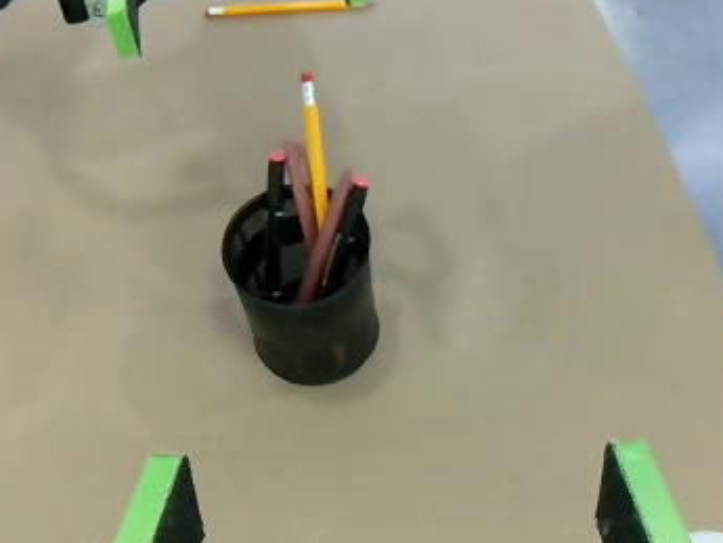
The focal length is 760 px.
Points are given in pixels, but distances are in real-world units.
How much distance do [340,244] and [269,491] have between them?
15.2cm

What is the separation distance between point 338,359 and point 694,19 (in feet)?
6.67

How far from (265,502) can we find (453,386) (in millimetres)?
135

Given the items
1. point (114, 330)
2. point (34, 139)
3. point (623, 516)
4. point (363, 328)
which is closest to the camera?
point (623, 516)

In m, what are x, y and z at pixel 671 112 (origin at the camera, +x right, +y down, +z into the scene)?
(0.803, -0.412, 1.835)

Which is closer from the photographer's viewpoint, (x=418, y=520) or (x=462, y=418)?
(x=418, y=520)

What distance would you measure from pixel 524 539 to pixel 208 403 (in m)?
0.21

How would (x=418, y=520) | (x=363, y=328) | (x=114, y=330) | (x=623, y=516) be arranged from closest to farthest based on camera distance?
(x=623, y=516), (x=418, y=520), (x=363, y=328), (x=114, y=330)

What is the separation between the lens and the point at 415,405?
1.519 feet

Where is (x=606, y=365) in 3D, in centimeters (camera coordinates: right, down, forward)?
(15.6, 6.1, 46.7)

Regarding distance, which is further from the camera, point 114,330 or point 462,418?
point 114,330

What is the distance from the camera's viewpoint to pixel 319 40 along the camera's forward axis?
0.65m

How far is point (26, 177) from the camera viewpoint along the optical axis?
59.0 cm

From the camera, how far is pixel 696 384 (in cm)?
45.4

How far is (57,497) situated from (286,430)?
15.3 centimetres

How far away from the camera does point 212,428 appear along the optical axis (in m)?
0.46

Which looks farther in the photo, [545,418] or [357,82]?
[357,82]

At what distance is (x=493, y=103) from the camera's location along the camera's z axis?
599 millimetres

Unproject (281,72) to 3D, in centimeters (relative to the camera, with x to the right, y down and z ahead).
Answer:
(-6.9, -17.0, 63.4)

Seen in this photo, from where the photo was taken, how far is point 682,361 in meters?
0.46

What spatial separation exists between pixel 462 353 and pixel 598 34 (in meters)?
0.34

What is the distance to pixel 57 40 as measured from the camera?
27.03 inches

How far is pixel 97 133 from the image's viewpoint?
23.99 inches
